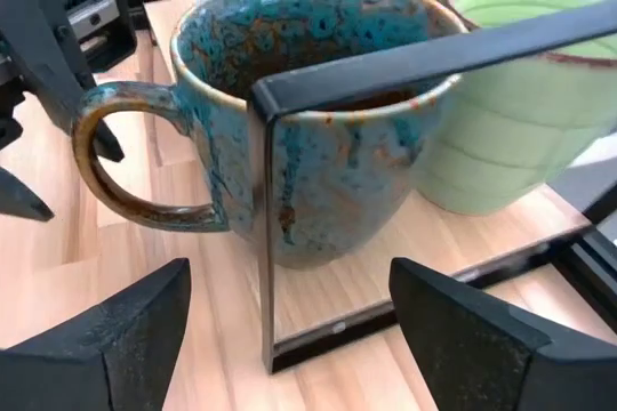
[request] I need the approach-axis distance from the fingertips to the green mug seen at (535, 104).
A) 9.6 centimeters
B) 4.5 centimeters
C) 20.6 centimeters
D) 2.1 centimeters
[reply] B
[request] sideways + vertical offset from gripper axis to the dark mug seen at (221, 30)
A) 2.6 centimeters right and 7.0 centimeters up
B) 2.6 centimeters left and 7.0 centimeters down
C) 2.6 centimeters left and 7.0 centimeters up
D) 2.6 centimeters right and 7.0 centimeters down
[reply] C
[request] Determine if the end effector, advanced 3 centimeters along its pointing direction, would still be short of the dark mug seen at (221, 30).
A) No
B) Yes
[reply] B
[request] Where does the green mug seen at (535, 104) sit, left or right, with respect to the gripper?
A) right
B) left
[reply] A
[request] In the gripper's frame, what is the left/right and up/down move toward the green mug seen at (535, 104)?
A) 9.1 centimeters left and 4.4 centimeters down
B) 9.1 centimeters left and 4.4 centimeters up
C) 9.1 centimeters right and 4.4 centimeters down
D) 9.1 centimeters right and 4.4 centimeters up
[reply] D
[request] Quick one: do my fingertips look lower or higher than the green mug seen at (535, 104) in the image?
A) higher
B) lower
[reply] B
